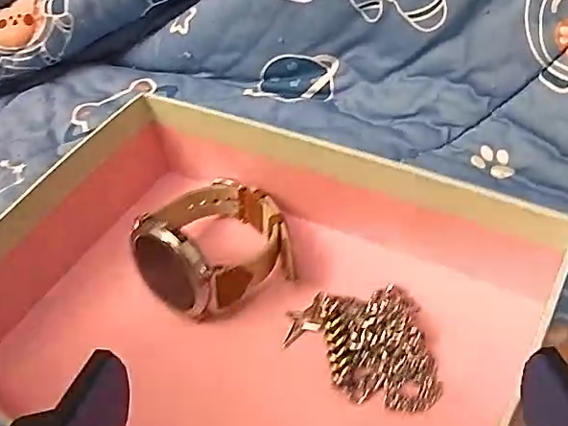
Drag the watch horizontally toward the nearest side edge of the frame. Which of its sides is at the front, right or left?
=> Left
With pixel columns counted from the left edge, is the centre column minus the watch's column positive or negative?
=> Positive
